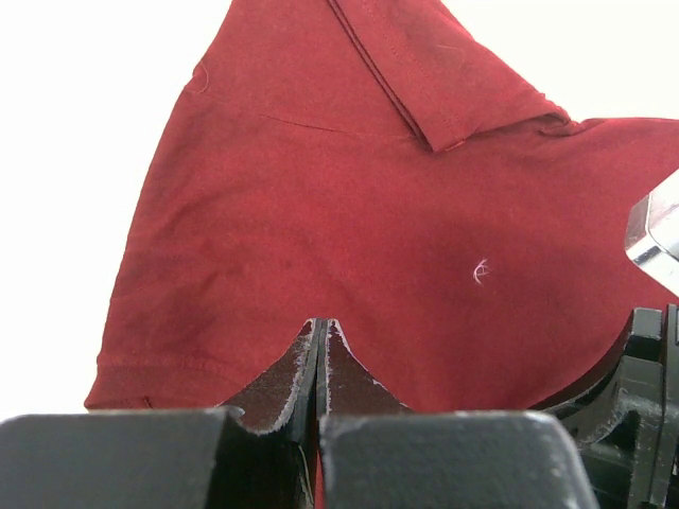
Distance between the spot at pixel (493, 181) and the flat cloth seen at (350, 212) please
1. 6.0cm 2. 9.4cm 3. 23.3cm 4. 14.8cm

2.

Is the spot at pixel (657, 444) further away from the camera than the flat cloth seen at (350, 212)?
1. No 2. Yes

1.

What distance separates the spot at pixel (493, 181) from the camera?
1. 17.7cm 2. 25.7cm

2.

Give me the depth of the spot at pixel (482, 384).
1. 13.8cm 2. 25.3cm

2.

